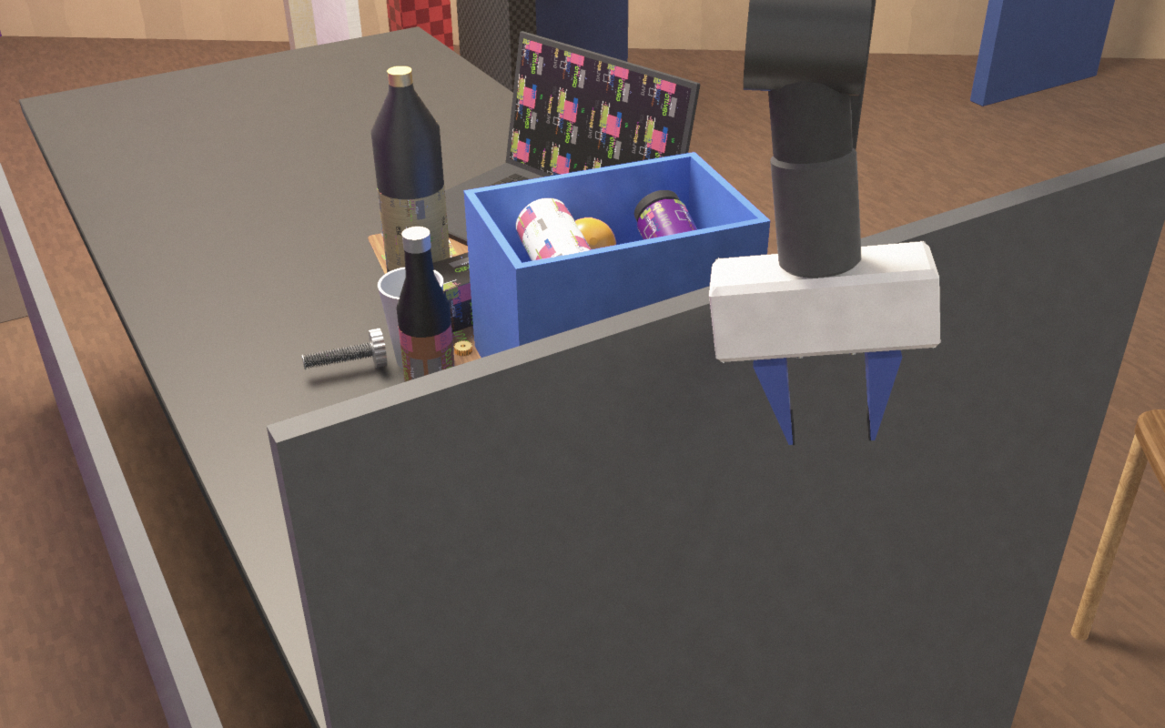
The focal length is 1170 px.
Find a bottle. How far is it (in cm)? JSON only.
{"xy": [409, 170], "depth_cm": 149.2}
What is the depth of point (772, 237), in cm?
318.9
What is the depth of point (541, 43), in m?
1.84
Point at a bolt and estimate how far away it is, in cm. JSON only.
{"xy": [351, 353], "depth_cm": 145.0}
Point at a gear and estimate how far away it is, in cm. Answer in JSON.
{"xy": [462, 348], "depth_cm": 149.0}
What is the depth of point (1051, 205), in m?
1.00
